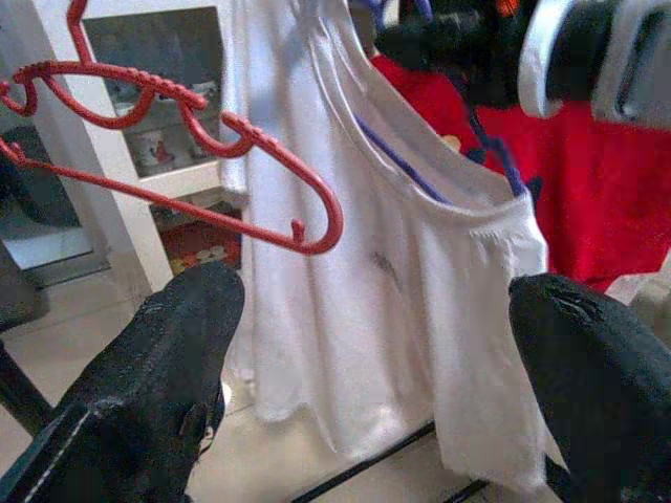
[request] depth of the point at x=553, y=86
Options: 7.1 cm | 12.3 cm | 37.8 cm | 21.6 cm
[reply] 21.6 cm
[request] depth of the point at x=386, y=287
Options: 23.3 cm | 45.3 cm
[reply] 45.3 cm
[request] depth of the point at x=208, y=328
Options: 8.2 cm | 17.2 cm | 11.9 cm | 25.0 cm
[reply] 8.2 cm
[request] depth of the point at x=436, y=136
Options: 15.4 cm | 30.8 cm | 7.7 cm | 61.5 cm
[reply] 30.8 cm
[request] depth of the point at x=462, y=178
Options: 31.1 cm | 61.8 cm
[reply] 31.1 cm
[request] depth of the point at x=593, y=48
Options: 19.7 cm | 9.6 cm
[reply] 19.7 cm
